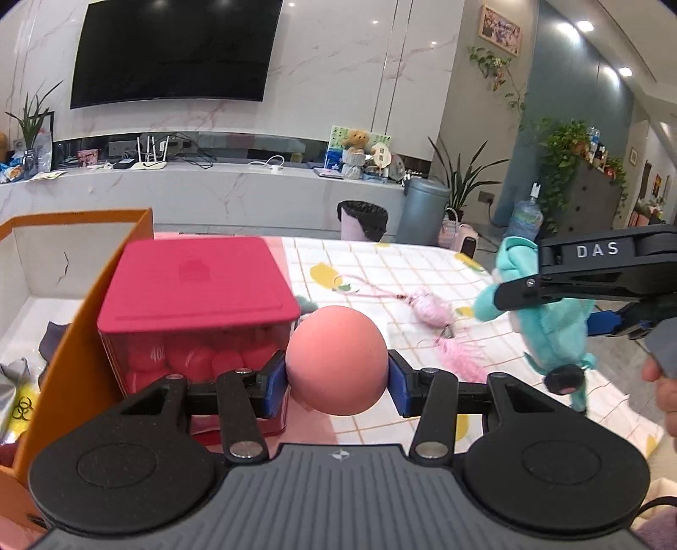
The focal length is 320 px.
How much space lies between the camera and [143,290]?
16.6 centimetres

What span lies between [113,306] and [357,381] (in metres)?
0.142

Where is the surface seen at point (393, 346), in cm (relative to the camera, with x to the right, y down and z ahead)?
(6.1, 7.2, 35.3)

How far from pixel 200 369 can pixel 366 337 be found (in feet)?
0.370

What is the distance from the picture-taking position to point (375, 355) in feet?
0.414

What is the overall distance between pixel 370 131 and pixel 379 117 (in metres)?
0.112

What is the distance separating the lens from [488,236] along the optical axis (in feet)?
7.892

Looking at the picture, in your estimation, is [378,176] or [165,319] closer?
[165,319]

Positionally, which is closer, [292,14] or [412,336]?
[412,336]

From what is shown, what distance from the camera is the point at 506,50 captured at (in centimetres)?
167.9

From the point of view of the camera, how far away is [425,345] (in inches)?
14.34

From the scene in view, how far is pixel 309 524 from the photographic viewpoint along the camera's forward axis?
44 mm

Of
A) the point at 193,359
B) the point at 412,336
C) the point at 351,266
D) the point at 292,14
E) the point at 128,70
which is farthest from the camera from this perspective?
the point at 292,14

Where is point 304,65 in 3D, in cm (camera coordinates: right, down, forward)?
(-20.9, -124.5, 149.2)

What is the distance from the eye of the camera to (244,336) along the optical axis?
0.179 meters

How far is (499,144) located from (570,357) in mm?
2493

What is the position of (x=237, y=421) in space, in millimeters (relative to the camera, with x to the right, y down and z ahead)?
(-27, 36, 73)

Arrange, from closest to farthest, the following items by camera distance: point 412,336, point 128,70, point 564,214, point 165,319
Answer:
point 165,319 < point 412,336 < point 128,70 < point 564,214

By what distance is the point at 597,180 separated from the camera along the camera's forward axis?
2152 millimetres

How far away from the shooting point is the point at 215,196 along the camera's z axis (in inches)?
59.79

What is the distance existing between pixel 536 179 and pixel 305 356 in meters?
2.985

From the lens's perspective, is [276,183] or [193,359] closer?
[193,359]

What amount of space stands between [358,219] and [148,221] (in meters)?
1.216
